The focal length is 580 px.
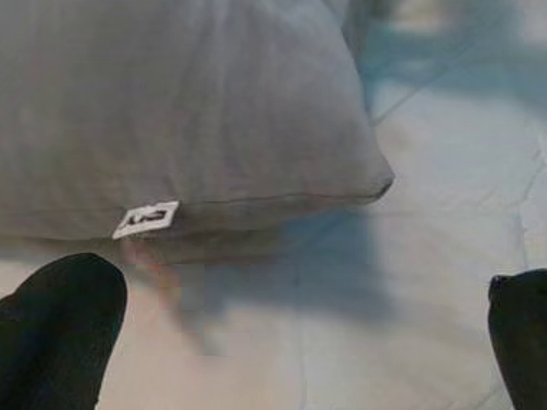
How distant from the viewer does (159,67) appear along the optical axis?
0.22m

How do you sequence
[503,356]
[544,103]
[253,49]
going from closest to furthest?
[503,356] < [253,49] < [544,103]

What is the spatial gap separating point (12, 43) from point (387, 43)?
0.779 ft

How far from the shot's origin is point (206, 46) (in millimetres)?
211

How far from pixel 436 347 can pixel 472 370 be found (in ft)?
0.06

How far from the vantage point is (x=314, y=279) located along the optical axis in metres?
0.30

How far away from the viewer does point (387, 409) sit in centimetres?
26.1

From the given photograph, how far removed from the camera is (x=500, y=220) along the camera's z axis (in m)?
0.31

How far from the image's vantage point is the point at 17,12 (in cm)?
25.8

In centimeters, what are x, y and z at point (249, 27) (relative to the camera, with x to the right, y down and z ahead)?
(-0.9, -6.2, 21.1)

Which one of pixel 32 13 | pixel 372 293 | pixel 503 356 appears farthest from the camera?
pixel 372 293

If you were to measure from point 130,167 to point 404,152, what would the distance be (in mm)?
169

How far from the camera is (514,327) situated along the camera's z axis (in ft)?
0.31

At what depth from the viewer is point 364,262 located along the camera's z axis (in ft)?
0.99

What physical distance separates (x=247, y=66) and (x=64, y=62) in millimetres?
79

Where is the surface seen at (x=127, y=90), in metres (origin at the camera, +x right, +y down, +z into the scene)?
(-0.055, -0.042, 0.223)

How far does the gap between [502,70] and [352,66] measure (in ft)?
0.61

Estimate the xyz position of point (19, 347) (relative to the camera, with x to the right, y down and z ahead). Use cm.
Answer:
(-3.0, 1.7, 6.8)

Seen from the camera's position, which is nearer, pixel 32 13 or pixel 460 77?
pixel 32 13

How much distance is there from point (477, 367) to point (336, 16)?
6.70 inches

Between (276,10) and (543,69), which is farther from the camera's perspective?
(543,69)

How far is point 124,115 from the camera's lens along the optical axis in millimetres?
225

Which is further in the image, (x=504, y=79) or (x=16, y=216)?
(x=504, y=79)
